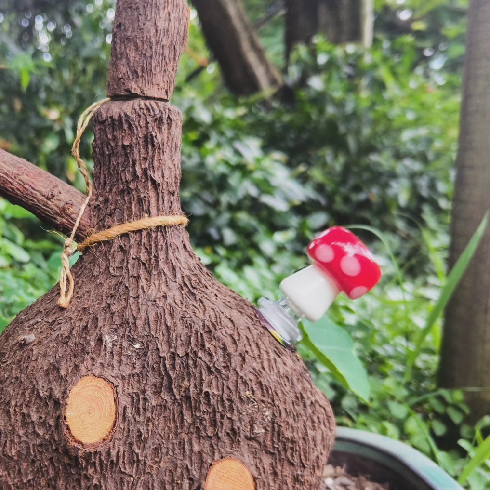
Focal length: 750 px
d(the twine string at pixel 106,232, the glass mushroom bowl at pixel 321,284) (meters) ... 0.11
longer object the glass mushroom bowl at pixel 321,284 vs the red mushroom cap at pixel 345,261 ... glass mushroom bowl
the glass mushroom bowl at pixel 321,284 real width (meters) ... 0.03
